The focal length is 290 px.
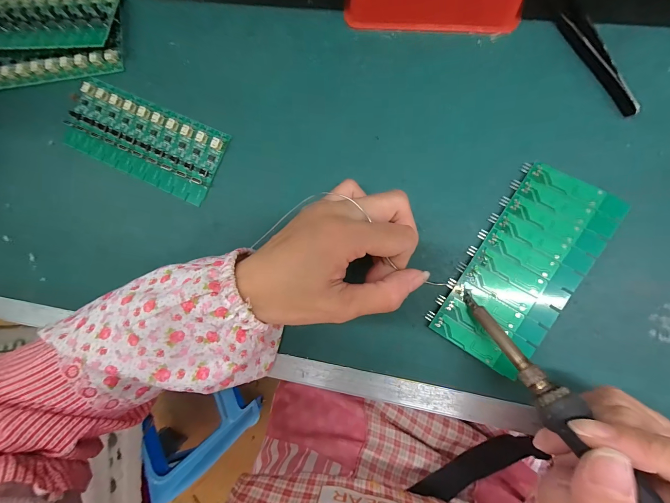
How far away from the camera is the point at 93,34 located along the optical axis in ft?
0.78

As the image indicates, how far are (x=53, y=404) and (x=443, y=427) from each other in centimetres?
33.8

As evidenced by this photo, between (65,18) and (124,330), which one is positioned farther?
(65,18)

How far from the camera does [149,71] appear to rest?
0.24 meters

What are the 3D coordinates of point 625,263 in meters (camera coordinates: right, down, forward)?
(0.202, 0.009, 0.200)

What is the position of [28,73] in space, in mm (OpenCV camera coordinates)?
(-269, -156, 250)

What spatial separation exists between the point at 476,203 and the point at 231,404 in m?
0.85

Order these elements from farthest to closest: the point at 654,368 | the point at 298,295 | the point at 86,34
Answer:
the point at 86,34
the point at 654,368
the point at 298,295

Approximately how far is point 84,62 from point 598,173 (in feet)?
1.35

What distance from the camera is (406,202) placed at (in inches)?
7.01

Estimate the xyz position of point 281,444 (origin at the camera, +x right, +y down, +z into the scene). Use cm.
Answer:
(-6.3, 22.5, 33.3)

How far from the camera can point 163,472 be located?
0.58 m

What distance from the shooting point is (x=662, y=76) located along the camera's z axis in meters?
0.20

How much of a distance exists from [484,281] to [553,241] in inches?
2.05

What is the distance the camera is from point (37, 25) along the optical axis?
0.803ft

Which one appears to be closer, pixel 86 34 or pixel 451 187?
pixel 451 187

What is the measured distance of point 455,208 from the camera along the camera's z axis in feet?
0.71

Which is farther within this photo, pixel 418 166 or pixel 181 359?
pixel 418 166

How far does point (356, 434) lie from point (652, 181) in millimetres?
344

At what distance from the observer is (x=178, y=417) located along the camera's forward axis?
3.231 feet

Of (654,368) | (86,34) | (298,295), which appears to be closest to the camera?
(298,295)

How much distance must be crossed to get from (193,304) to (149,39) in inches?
9.35

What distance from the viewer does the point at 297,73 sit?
0.760 ft
